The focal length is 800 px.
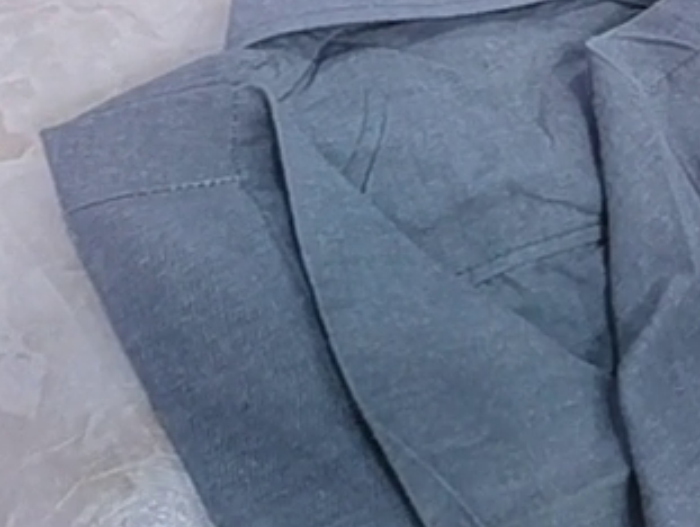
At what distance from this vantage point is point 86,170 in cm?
19.7

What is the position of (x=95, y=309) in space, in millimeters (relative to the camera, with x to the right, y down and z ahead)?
(-67, 11, 204)

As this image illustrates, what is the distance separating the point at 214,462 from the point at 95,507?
0.032m

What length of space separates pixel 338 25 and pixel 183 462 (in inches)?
5.22

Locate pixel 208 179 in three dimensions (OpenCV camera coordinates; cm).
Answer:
(-3.7, -2.2, 20.5)

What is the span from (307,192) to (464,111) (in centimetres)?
7.3

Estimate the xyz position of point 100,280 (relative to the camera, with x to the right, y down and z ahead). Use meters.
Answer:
(-0.063, 0.003, 0.195)

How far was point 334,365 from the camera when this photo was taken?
0.189 meters

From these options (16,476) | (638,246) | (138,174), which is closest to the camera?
(16,476)

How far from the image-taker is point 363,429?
0.187m

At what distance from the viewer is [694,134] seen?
248 millimetres

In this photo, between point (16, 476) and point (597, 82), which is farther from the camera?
point (597, 82)

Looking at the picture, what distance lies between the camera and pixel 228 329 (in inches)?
7.43

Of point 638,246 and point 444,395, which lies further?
point 638,246

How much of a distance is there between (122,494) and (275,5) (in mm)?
143

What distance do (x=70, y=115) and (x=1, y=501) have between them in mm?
113

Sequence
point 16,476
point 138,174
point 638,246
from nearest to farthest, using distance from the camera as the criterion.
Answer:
point 16,476 < point 138,174 < point 638,246

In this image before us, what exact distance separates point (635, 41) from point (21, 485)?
0.228 m

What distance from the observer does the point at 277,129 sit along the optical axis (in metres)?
0.199

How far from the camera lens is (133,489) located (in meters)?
0.183

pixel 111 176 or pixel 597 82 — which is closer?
pixel 111 176

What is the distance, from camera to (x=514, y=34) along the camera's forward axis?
0.865 feet

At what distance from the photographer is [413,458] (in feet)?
0.590
